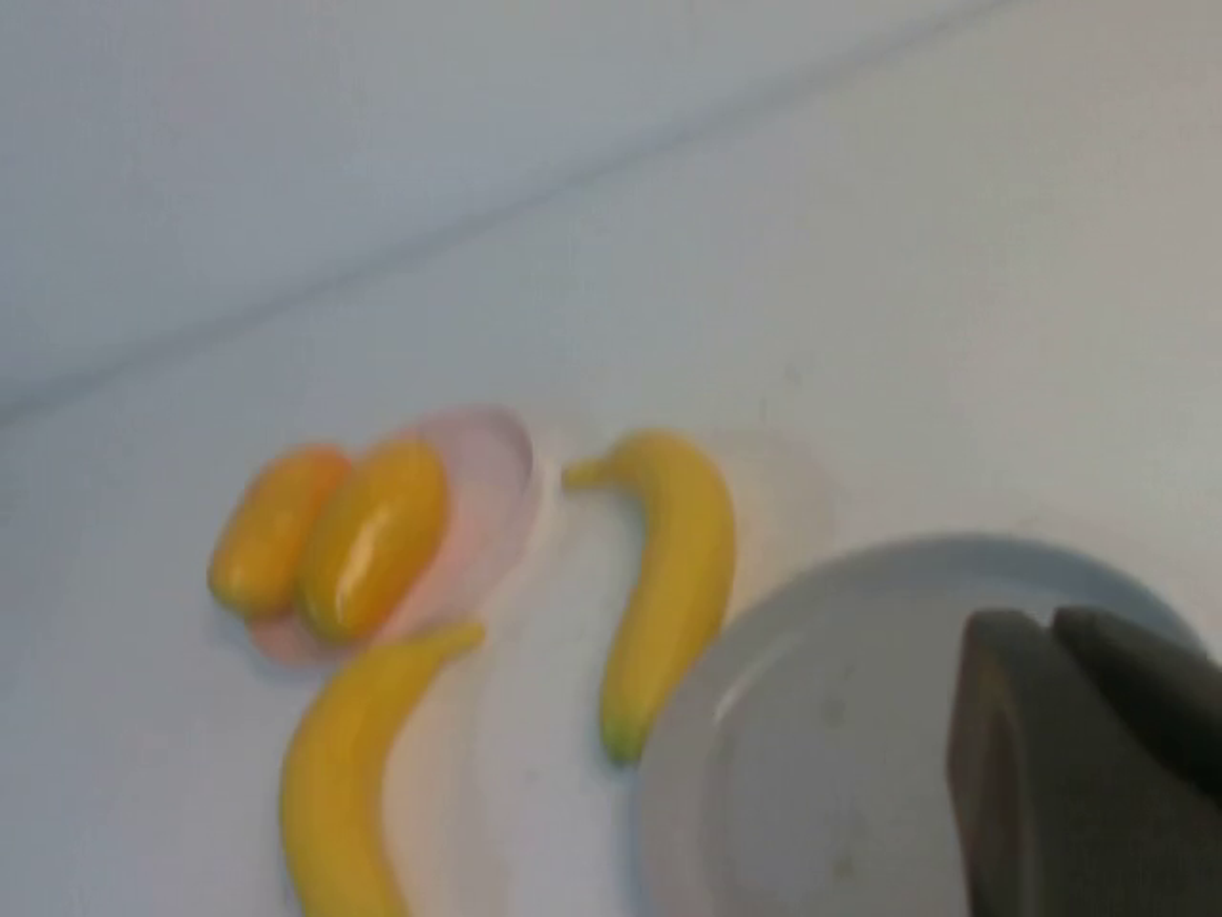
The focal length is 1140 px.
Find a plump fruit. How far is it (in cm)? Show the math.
Pixel: (252, 572)
Edges: (238, 614), (307, 446)
Span in the image = sqrt((307 - 238)^2 + (614 - 446)^2) = 182 px
Real span ≈ 9.4 cm
Distance = focal length * real span / span in the image = 1140 * 9.4 / 182 = 58.9 cm
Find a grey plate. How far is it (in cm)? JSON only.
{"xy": [795, 797], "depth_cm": 36.8}
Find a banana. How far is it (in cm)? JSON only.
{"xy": [676, 606], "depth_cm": 42.8}
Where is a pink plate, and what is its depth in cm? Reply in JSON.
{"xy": [485, 447], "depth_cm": 59.0}
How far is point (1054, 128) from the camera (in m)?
0.581
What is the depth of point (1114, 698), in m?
0.096
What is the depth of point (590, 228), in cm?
73.1
